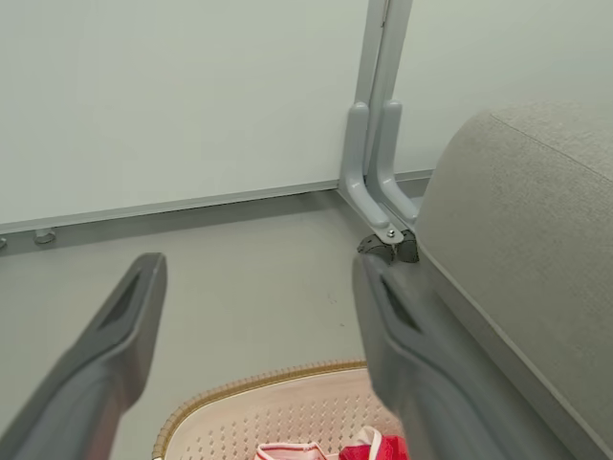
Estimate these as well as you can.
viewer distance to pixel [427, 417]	73 millimeters.
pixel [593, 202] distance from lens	496 millimeters.
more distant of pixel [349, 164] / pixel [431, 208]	Pixel [349, 164].
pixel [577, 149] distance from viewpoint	538 millimeters.
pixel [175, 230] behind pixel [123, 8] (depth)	255 millimeters.
